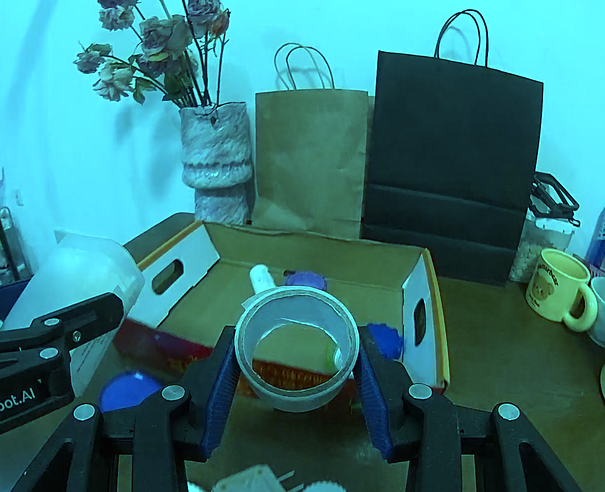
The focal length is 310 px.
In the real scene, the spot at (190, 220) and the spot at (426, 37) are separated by fifty-eight centimetres, point to point.
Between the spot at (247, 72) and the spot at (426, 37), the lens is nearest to the spot at (426, 37).
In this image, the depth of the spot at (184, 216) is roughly sixty-six centimetres.
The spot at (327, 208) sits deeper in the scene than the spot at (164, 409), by forty-five centimetres.
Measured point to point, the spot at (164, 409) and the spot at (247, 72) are sixty centimetres apart.
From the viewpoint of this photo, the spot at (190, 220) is sixty-three centimetres away.
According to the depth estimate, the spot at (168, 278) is thirty-seven centimetres from the camera.
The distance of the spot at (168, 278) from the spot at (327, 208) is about twenty-eight centimetres.
